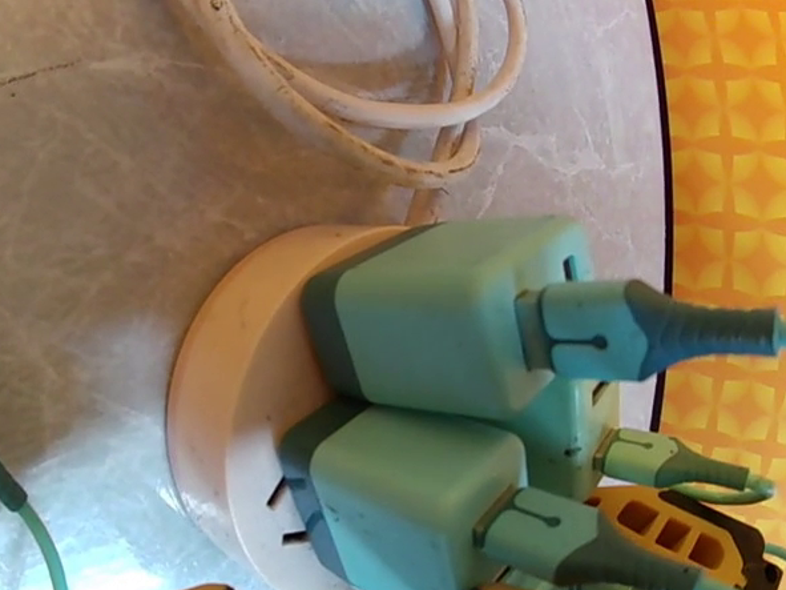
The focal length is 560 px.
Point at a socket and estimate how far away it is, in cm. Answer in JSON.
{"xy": [228, 426], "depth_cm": 10.8}
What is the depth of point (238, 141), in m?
0.131
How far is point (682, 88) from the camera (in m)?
0.442
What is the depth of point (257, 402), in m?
0.110
